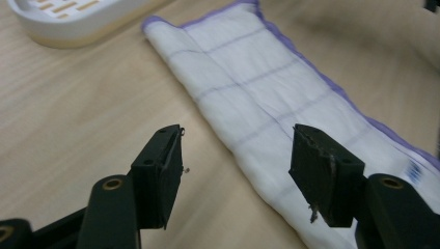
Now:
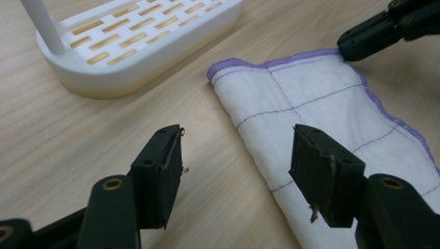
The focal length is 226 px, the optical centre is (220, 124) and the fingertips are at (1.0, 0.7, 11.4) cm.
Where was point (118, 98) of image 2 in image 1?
[77, 48]
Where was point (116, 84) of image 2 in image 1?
[72, 34]
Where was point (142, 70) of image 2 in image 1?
[92, 24]
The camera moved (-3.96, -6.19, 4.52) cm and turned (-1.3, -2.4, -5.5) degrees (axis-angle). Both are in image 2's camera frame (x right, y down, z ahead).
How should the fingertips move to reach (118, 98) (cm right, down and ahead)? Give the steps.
In image 1: (77, 48)
Lens distortion: small
Without the rotation = (77, 48) rotated by (1.3, 2.4, 5.5) degrees = (97, 31)
Parallax in y = 31 − 98 = -67 px
Pixels from centre = 31 − 124 = -93 px
Depth = (focal length × move down − pixels from centre × move ahead) ÷ parallax = (226 × (-6.19) − (-93) × 4.52) ÷ (-67) = (-1398.94 − (-420.36)) ÷ (-67) = -978.58 ÷ (-67) = 14.6 cm
Right of the camera = (x − centre x) × depth ÷ focal length = (118 − 220) × 14.6 ÷ 226 = -6.6 cm
Down from the camera = (y − centre y) × depth ÷ focal length = (98 − 124) × 14.6 ÷ 226 = -1.7 cm
Offset = (right, down, depth) − fingertips = (-6.6, -1.7, 14.6) − (1.0, 0.7, 11.4) = (-7.6, -2.4, 3.2) cm
Between the fingers? no
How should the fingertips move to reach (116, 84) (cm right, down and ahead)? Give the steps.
In image 1: (72, 34)
Lens distortion: small
Without the rotation = (72, 34) rotated by (1.3, 2.4, 5.5) degrees = (93, 17)
Parallax in y = 17 − 84 = -67 px
Pixels from centre = 17 − 124 = -107 px
Depth = (focal length × move down − pixels from centre × move ahead) ÷ parallax = (226 × (-6.19) − (-107) × 4.52) ÷ (-67) = (-1398.94 − (-483.64)) ÷ (-67) = -915.3 ÷ (-67) = 13.7 cm
Right of the camera = (x − centre x) × depth ÷ focal length = (116 − 220) × 13.7 ÷ 226 = -6.3 cm
Down from the camera = (y − centre y) × depth ÷ focal length = (84 − 124) × 13.7 ÷ 226 = -2.4 cm
Offset = (right, down, depth) − fingertips = (-6.3, -2.4, 13.7) − (1.0, 0.7, 11.4) = (-7.3, -3.1, 2.3) cm
Between the fingers? no
